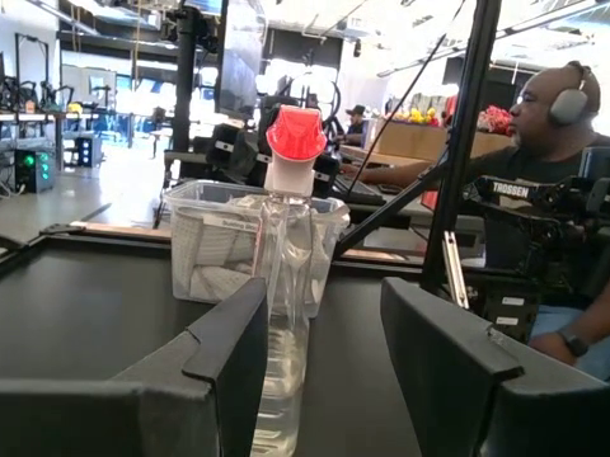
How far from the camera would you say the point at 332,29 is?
Approx. 176.8 inches.

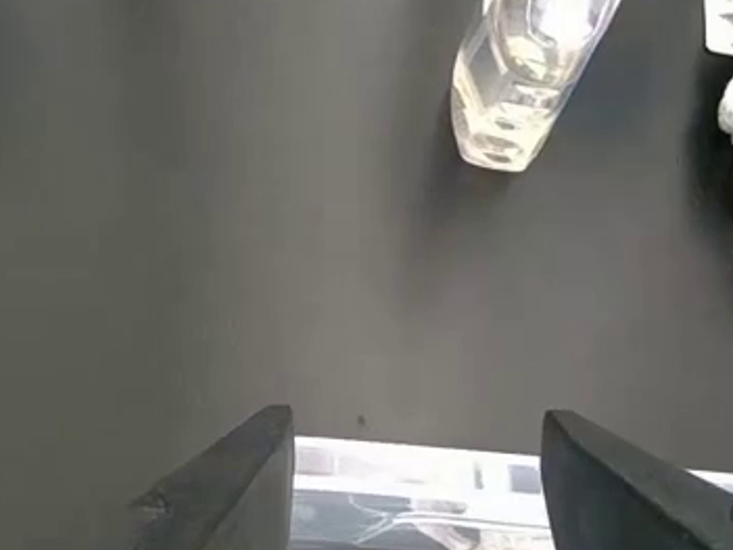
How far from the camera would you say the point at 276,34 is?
Approx. 15.9 inches.

